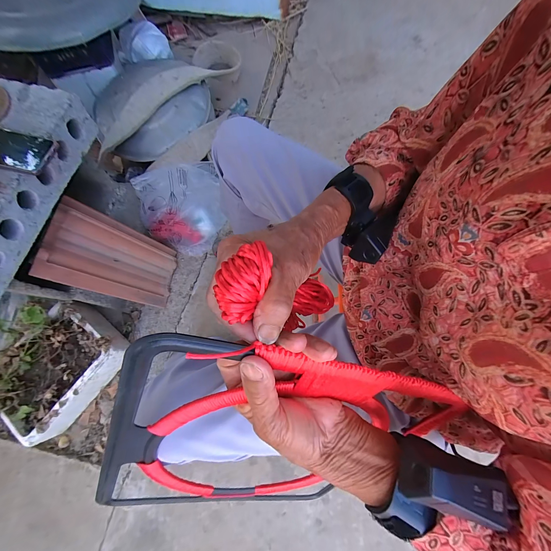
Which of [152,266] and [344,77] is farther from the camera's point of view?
[344,77]

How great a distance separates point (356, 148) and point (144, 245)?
672 mm

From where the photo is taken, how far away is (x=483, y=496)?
0.149 m

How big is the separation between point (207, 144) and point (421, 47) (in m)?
1.072

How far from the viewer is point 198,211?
78.4 centimetres

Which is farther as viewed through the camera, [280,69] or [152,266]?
[280,69]

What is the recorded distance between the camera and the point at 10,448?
65.3 cm

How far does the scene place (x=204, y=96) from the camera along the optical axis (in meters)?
0.879

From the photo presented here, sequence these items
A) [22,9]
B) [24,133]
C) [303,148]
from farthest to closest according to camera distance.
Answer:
[22,9] > [24,133] > [303,148]

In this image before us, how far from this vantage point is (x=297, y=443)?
0.558 feet

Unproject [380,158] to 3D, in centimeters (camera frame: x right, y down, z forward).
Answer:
(11.3, -12.7, 25.3)

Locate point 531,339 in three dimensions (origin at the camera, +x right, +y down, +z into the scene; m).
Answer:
(0.158, 0.039, 0.144)

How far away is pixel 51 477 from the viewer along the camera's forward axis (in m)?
0.633

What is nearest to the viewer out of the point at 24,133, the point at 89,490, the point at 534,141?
the point at 534,141

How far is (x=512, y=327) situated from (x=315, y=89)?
1150 millimetres

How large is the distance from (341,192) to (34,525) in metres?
1.076

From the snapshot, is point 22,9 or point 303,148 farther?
point 22,9

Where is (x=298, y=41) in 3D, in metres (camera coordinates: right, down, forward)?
(0.103, -1.061, 1.056)

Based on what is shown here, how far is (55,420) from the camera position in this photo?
1.977 feet

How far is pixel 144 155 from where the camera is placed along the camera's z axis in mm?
866

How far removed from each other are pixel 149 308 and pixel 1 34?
42.64 inches

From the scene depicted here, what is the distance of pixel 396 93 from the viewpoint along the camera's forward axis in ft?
3.359

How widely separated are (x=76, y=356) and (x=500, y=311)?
88.7 cm
